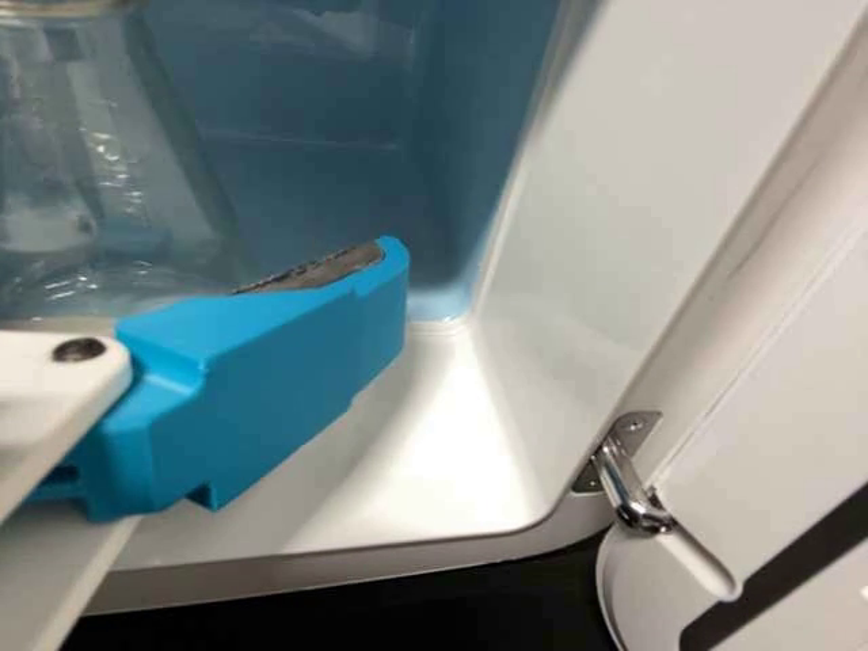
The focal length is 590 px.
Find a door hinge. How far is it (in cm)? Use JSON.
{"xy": [610, 474], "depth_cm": 14.7}
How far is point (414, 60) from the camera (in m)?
0.264
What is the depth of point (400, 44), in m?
0.261
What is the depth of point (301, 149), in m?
0.271
